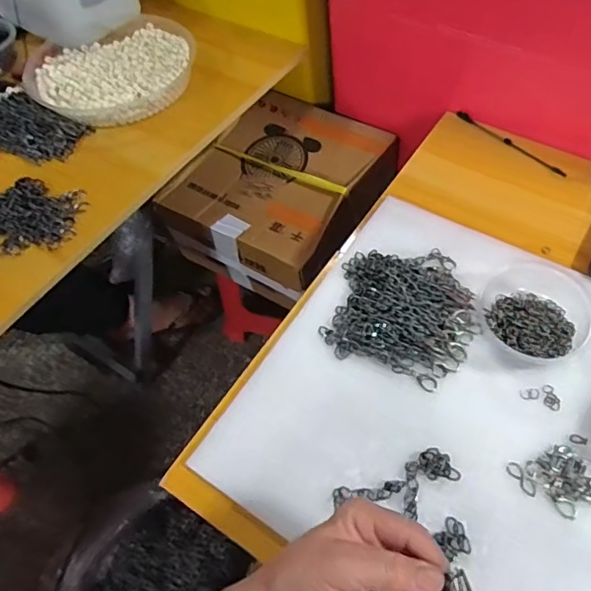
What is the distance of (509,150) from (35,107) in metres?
0.684

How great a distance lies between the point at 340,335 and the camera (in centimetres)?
52.9

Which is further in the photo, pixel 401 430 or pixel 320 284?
pixel 320 284

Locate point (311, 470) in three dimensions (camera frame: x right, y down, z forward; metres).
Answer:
(0.018, 0.160, 0.482)

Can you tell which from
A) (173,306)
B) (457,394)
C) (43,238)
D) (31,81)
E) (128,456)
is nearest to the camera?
(457,394)

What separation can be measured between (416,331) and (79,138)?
55.5cm

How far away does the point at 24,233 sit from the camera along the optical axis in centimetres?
64.1

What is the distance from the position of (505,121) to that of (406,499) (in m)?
0.537

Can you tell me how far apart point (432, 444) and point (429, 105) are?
0.521 metres

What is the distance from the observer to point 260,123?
909 mm

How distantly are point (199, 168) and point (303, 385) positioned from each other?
0.517 meters

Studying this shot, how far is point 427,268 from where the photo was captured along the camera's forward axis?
56.1 centimetres

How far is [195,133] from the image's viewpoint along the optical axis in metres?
0.699

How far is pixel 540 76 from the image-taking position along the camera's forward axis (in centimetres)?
62.2

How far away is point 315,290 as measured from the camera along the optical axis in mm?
573

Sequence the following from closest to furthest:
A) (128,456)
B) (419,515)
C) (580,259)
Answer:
(419,515) → (580,259) → (128,456)

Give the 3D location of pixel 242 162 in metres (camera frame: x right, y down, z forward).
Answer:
(-0.089, -0.235, 0.886)

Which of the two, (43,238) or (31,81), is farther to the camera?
(31,81)

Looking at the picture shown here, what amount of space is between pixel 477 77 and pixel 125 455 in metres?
0.968

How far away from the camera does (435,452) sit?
0.460 m

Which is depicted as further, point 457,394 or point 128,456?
point 128,456

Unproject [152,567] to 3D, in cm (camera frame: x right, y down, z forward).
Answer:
(-22.9, 44.8, 90.7)

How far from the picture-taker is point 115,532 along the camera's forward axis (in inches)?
37.91
